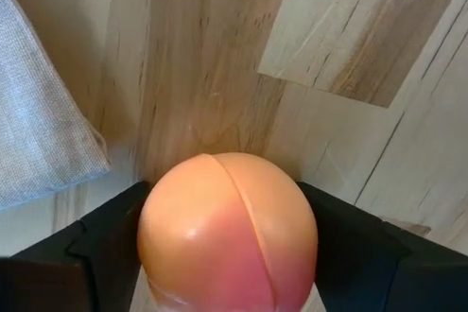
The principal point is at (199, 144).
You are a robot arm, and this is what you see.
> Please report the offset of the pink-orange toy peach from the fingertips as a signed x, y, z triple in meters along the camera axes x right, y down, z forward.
(-0.003, 0.002, -0.036)
